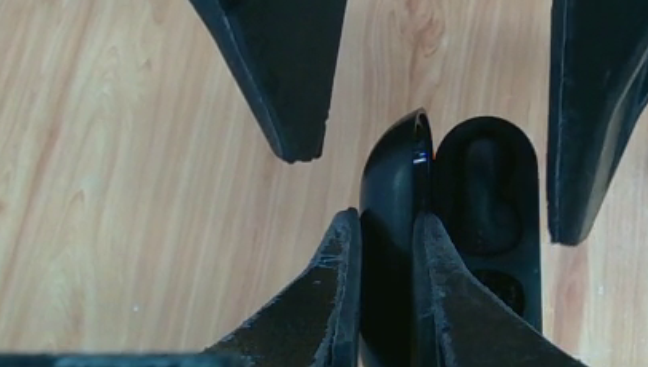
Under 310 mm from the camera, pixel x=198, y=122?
No
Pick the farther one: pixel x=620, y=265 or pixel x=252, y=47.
pixel x=620, y=265
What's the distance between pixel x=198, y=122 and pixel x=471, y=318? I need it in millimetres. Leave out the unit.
350
